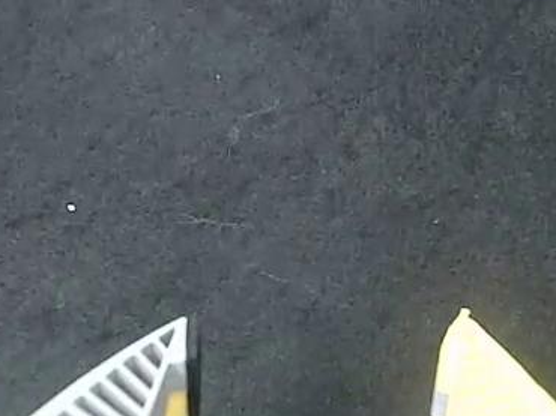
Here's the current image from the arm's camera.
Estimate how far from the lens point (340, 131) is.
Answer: 20.5 cm
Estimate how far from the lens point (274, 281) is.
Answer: 18.8 cm
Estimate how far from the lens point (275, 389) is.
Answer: 17.8 cm
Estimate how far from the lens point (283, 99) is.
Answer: 20.6 cm
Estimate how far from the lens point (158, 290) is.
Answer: 18.3 cm
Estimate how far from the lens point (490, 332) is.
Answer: 19.0 cm
